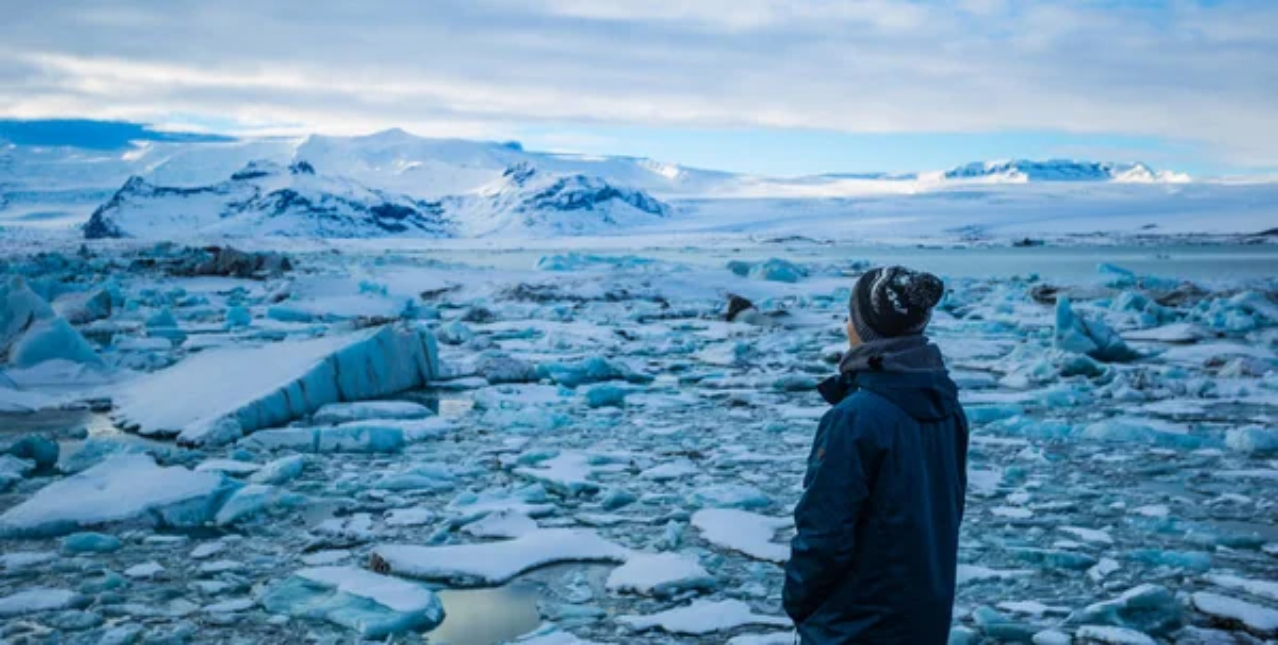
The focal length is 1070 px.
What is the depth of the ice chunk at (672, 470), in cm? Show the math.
Opposite edges: (640, 478), (696, 464)
Actual span ≈ 30.3 cm
Span in pixels = sqrt((696 - 640)^2 + (478 - 464)^2) = 58 px
Depth = focal length * actual span / span in pixels = 1070 * 30.3 / 58 = 559.0 cm
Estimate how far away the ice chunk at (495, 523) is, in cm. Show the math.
Opposite edges: (461, 530), (537, 523)
Actual span ≈ 32.0 cm
Span in pixels = sqrt((537 - 461)^2 + (530 - 523)^2) = 76 px
Depth = focal length * actual span / span in pixels = 1070 * 32.0 / 76 = 450.5 cm
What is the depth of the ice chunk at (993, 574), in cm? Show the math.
Opposite edges: (956, 573), (1034, 573)
Actual span ≈ 27.8 cm
Span in pixels = 1034 - 956 = 78 px
Depth = focal length * actual span / span in pixels = 1070 * 27.8 / 78 = 381.4 cm
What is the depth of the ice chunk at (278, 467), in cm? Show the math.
Opposite edges: (250, 481), (307, 458)
Actual span ≈ 30.9 cm
Span in pixels = sqrt((307 - 250)^2 + (481 - 458)^2) = 61 px
Depth = focal length * actual span / span in pixels = 1070 * 30.9 / 61 = 542.0 cm
